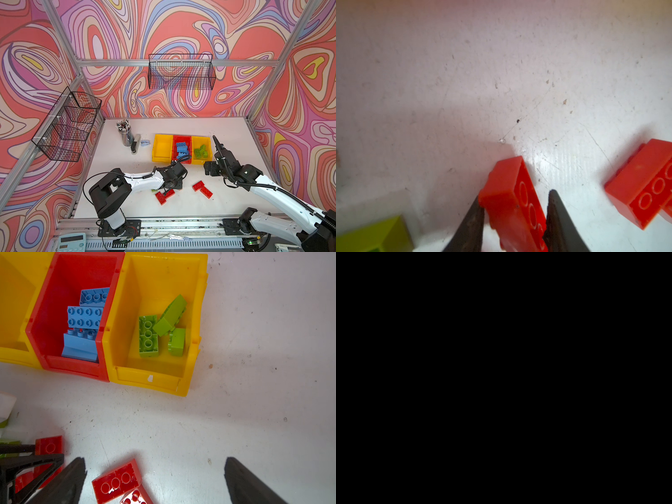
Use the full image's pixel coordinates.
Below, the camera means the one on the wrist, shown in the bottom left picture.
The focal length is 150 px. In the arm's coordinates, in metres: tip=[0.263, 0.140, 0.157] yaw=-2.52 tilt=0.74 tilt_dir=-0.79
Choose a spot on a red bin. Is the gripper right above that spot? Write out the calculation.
Red bin: pixel (76, 269)
Going straight down, the gripper lands at: (166, 440)
Gap right in the picture ~ -0.142 m
Gap up in the picture ~ 0.265 m
Picture right, in the arm's axes = (cos(yaw), sin(yaw)) = (cos(-2.52), sin(-2.52)) = (-0.813, -0.582)
Picture up, in the arm's axes = (-sin(yaw), cos(yaw)) = (0.582, -0.813)
Move = gap right * picture right + gap up * picture up = -0.142 * (-0.813, -0.582) + 0.265 * (0.582, -0.813) = (0.270, -0.133) m
New position = tip + move = (0.263, 0.140) + (0.270, -0.133) = (0.533, 0.007) m
Length of the move = sqrt(0.270**2 + (-0.133)**2) = 0.301 m
Lined up (within 0.02 m)? 0.301 >= 0.02, so no
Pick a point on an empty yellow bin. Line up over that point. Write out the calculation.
Empty yellow bin: pixel (5, 292)
Going straight down, the gripper lands at: (166, 440)
Gap right in the picture ~ -0.289 m
Gap up in the picture ~ 0.246 m
Picture right, in the arm's axes = (cos(yaw), sin(yaw)) = (cos(-2.52), sin(-2.52)) = (-0.813, -0.582)
Picture up, in the arm's axes = (-sin(yaw), cos(yaw)) = (0.582, -0.813)
Move = gap right * picture right + gap up * picture up = -0.289 * (-0.813, -0.582) + 0.246 * (0.582, -0.813) = (0.378, -0.032) m
New position = tip + move = (0.263, 0.140) + (0.378, -0.032) = (0.641, 0.108) m
Length of the move = sqrt(0.378**2 + (-0.032)**2) = 0.379 m
Already lined up (within 0.02 m)? 0.379 >= 0.02, so no
